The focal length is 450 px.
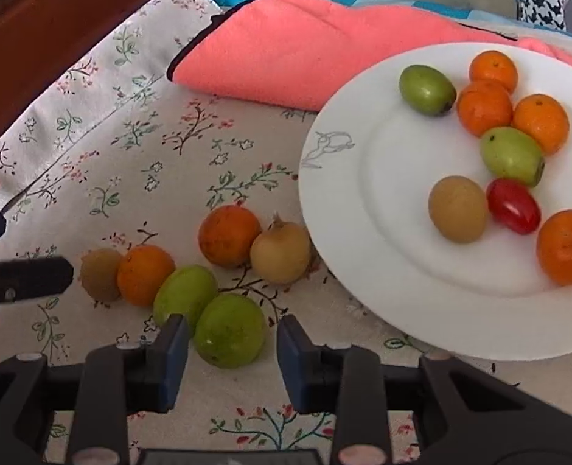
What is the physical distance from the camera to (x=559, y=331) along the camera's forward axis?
158 millimetres

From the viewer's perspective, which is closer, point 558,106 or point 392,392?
point 392,392

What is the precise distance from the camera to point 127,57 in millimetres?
370

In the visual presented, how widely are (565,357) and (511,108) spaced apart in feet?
0.42

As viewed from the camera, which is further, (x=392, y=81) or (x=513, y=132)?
(x=392, y=81)

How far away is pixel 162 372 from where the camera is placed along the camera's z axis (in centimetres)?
9.3

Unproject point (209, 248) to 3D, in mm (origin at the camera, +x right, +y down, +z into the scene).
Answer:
(-37, 8, 218)

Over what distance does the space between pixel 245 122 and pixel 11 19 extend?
0.23 meters

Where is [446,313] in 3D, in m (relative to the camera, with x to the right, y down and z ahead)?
(0.067, 0.033, 0.177)

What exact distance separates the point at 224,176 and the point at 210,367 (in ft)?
0.40

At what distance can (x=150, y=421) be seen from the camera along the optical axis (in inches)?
7.49

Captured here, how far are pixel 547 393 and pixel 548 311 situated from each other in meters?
0.03

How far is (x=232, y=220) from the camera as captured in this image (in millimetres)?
217

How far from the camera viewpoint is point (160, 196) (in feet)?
0.90

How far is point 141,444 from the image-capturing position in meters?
0.18

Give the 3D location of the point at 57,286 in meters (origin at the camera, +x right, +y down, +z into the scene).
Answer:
(-0.107, 0.026, 0.193)

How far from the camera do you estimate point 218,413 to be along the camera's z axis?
186 mm

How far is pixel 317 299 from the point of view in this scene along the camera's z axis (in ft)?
0.68

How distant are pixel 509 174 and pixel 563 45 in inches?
6.60

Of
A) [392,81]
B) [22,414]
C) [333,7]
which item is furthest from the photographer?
[333,7]

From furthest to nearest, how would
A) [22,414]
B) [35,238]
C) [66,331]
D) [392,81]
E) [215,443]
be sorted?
[35,238]
[392,81]
[66,331]
[215,443]
[22,414]

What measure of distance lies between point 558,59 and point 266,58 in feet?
0.67

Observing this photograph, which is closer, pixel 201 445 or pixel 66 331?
pixel 201 445
